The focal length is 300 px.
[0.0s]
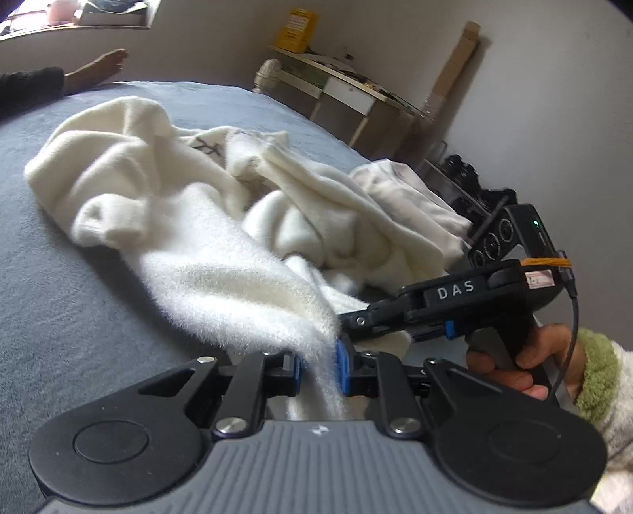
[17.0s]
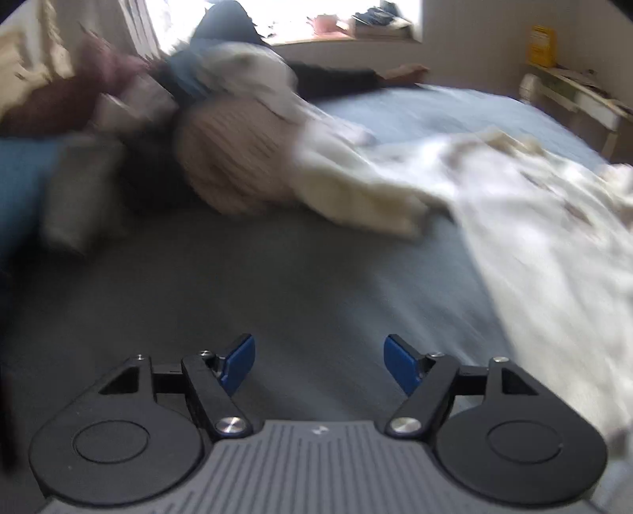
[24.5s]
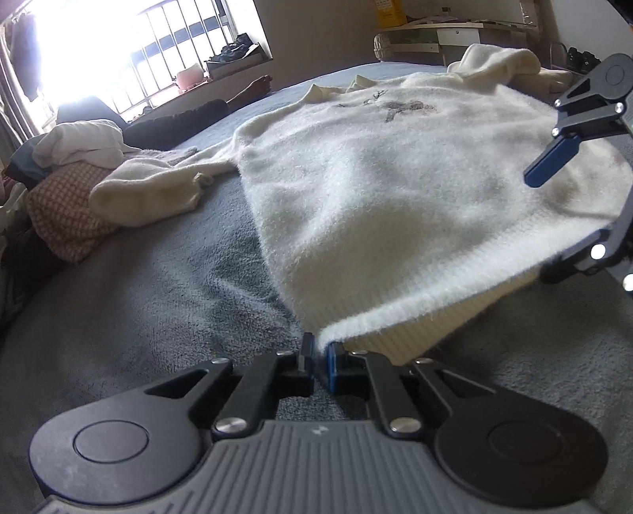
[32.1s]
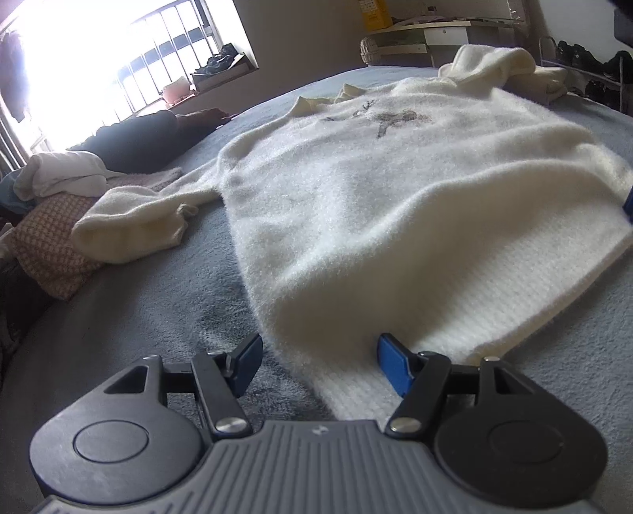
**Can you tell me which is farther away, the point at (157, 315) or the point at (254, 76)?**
The point at (254, 76).

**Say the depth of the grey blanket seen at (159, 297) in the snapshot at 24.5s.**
0.22 m.

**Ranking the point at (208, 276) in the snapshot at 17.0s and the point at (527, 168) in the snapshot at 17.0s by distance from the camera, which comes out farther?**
The point at (527, 168) in the snapshot at 17.0s.

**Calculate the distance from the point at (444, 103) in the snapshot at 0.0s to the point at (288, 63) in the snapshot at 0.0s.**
0.95 m.

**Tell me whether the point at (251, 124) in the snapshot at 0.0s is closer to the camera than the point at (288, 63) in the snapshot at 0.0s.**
Yes.

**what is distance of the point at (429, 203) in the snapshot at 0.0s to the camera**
0.53 m.

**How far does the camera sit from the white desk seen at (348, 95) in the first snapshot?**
1.26 m.

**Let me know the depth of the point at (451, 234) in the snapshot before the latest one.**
0.17 m.

